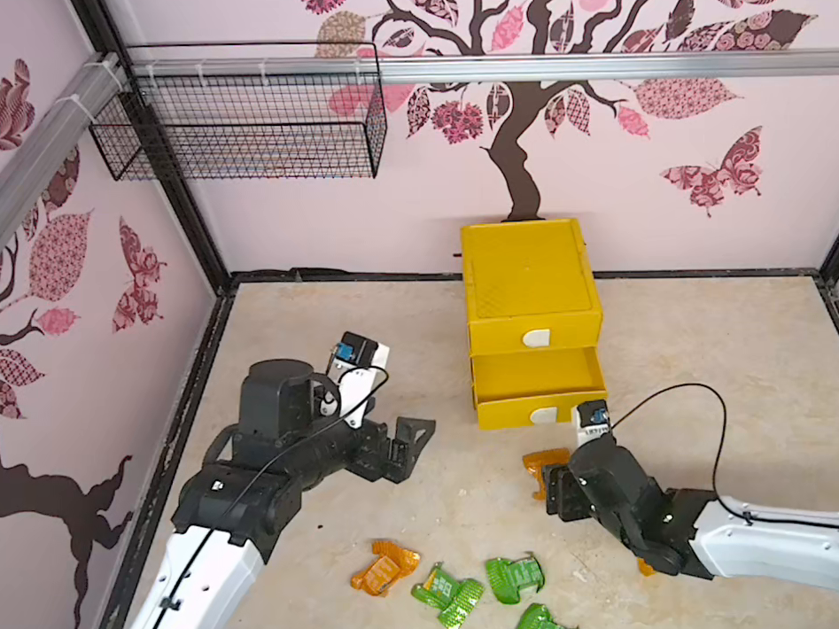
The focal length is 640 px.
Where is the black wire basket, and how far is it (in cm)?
(176, 112), 107.0 cm
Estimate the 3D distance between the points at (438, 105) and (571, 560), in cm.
72.0
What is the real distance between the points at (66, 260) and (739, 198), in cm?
106.1
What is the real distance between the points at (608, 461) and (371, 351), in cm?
27.0
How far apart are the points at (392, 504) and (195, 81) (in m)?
0.681
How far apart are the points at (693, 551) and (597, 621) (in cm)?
28.3
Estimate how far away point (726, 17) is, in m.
0.916
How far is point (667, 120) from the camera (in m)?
1.044
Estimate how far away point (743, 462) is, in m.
0.988
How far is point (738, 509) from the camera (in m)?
0.602
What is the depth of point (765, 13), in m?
0.917
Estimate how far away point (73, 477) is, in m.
0.851
